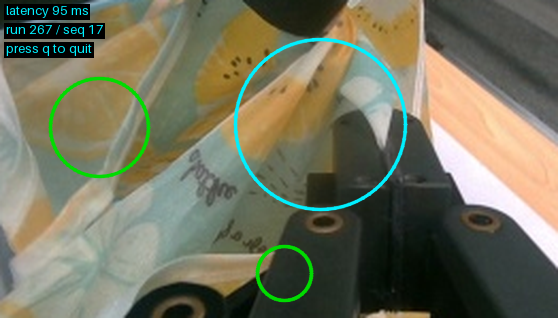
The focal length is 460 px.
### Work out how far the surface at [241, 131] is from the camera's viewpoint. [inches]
around 4.4 inches

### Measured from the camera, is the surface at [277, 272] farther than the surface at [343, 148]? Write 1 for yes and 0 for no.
0

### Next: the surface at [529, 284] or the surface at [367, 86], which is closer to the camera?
the surface at [529, 284]

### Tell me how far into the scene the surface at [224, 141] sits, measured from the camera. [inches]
around 4.5 inches

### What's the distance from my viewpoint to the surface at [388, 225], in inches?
around 3.2 inches

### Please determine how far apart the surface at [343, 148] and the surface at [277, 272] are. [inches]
around 1.5 inches

